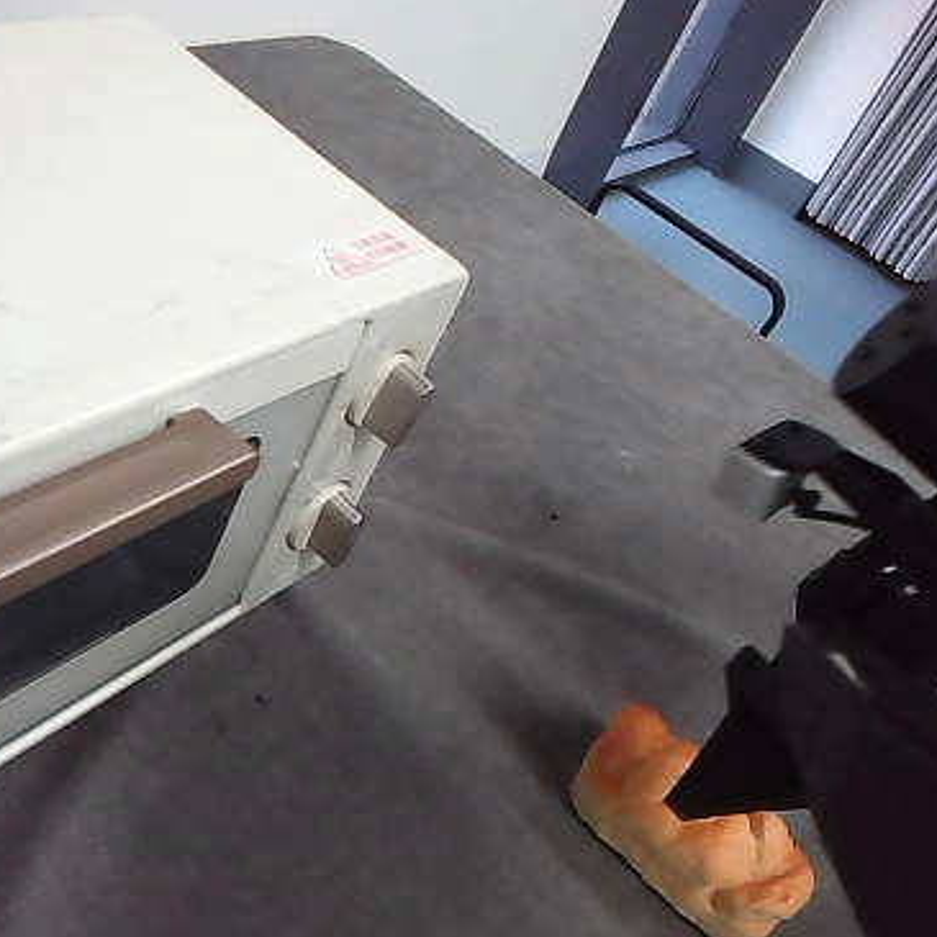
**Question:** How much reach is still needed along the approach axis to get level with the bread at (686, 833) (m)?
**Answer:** around 0.290 m

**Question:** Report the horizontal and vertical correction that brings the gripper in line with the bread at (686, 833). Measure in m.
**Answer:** right 0.139 m / down 0.279 m

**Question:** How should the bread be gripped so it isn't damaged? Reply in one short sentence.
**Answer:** Hold it gently by its sides so it doesn't get squashed.

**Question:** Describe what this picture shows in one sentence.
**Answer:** A white toaster oven stands on a grey surface while a black gripper reaches in from the right over a golden-brown piece of bread, with a blue floor and a grey curtain in the background.

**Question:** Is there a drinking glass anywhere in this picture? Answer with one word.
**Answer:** No

